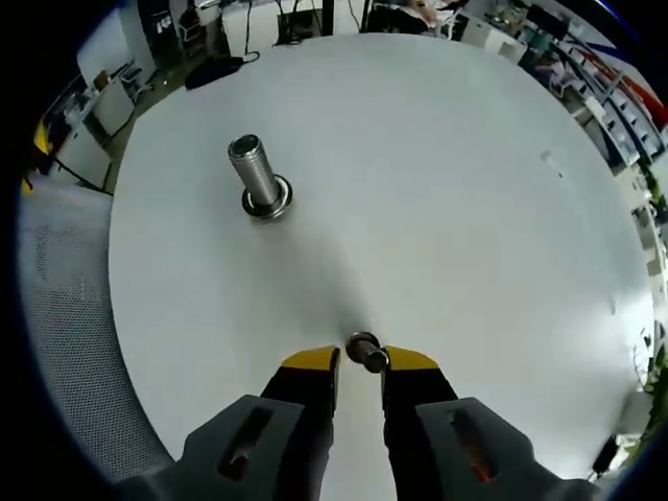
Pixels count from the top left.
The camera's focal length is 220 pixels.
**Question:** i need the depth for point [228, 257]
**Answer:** The distance from the camera to point [228, 257] is 138 mm.

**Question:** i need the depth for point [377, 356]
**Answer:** The distance from the camera to point [377, 356] is 89 mm.

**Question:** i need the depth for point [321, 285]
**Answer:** The distance from the camera to point [321, 285] is 137 mm.

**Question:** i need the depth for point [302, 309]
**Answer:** The distance from the camera to point [302, 309] is 131 mm.

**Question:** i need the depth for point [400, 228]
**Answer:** The distance from the camera to point [400, 228] is 153 mm.

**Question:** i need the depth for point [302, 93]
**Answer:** The distance from the camera to point [302, 93] is 201 mm.

